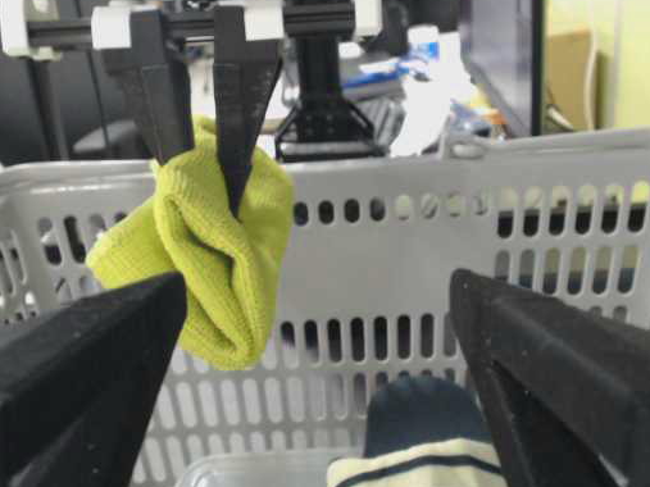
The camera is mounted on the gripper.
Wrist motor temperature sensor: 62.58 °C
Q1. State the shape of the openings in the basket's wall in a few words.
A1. Elongated slots with rounded ends

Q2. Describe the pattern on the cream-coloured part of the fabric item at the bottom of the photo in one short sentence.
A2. It has a dark stripe running across it.

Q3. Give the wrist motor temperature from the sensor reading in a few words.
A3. 62.58 °C

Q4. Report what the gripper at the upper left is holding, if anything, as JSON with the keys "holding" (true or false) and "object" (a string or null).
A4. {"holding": true, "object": "yellow-green cloth"}

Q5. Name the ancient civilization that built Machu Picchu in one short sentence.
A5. The Inca civilization built Machu Picchu.

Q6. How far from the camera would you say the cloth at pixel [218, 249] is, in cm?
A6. I'd estimate 27.8 cm.

